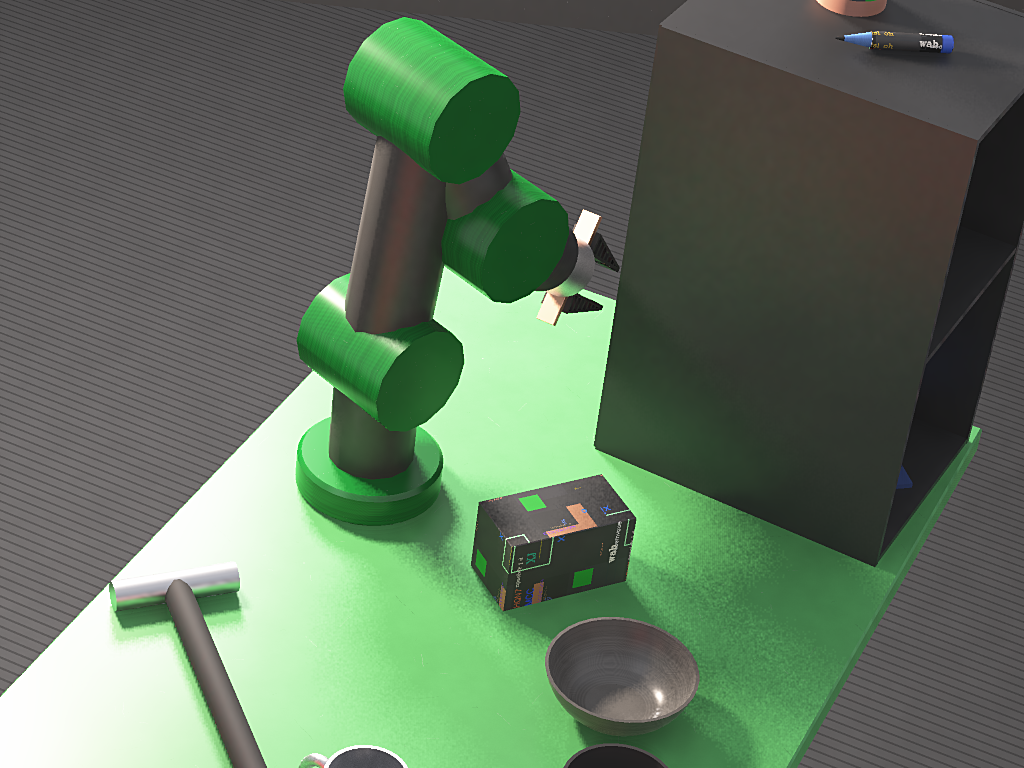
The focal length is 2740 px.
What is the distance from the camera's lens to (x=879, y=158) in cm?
230.9

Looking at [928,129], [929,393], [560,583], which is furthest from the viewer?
[929,393]

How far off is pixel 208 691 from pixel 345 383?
31.7 cm

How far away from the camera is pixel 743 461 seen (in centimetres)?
254.1

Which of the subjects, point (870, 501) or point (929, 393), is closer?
point (870, 501)

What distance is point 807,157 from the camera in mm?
2344

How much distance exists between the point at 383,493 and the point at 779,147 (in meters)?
0.476

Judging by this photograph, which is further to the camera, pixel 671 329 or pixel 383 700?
pixel 671 329

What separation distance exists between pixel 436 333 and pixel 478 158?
6.85 inches

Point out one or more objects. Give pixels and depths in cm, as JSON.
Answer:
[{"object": "bowl", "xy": [621, 675], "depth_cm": 236.0}, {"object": "box", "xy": [552, 542], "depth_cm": 239.5}]

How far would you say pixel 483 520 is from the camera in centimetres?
242.0

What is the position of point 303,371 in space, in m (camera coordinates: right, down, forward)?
(-0.317, -0.019, 4.171)

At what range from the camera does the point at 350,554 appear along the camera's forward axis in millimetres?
2460

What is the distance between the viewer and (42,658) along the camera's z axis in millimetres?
2309

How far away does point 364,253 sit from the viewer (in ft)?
7.811

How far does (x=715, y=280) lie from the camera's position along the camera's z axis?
96.69 inches

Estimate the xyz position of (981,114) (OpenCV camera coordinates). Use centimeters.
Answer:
(39.2, -22.5, 229.0)

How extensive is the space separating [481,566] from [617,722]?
9.78 inches
